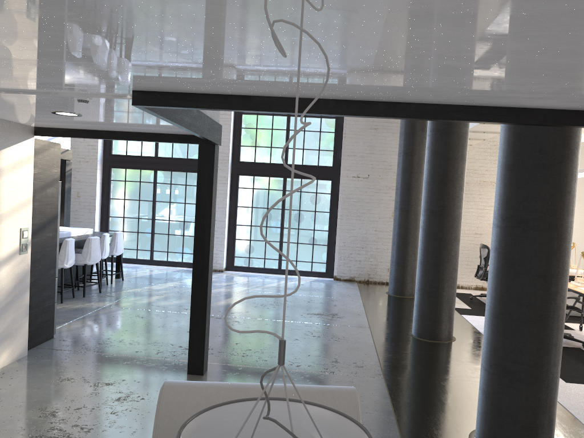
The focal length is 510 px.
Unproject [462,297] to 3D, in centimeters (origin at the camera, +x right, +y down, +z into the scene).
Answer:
(334, 139, 988)

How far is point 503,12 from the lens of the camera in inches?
55.6

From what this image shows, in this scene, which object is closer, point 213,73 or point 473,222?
point 213,73

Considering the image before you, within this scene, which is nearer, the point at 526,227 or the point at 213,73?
the point at 213,73

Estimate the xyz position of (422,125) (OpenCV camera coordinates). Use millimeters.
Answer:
(2442, -1904, 9476)

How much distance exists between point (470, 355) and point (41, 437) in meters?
4.61

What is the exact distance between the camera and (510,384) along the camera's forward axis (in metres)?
3.50

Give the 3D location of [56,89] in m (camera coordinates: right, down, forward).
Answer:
(-1.37, -0.80, 2.94)

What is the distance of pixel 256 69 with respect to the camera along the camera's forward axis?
7.22 feet

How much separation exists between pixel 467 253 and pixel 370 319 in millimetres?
4272

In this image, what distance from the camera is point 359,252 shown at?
11.1 meters

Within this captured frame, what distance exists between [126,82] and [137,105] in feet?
0.72

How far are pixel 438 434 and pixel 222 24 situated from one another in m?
3.43

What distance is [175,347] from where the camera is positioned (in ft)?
18.5

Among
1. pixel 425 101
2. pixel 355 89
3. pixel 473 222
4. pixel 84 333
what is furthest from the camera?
pixel 473 222

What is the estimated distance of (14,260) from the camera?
4.80 meters

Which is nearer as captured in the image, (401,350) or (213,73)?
(213,73)

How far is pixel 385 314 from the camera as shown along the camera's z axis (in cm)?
799

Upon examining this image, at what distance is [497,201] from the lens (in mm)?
3652

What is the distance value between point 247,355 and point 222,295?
131 inches

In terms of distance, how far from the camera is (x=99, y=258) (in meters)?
8.17

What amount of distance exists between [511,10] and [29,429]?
152 inches

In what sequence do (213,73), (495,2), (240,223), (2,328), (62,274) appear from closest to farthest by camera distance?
(495,2) → (213,73) → (2,328) → (62,274) → (240,223)
